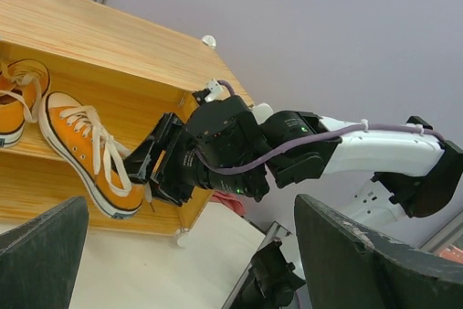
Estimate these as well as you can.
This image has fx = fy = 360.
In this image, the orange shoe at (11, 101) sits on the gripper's left.
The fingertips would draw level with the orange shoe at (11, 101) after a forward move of 30.0 centimeters.
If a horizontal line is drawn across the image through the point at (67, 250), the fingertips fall above it.
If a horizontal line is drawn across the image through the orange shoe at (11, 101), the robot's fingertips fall below it.
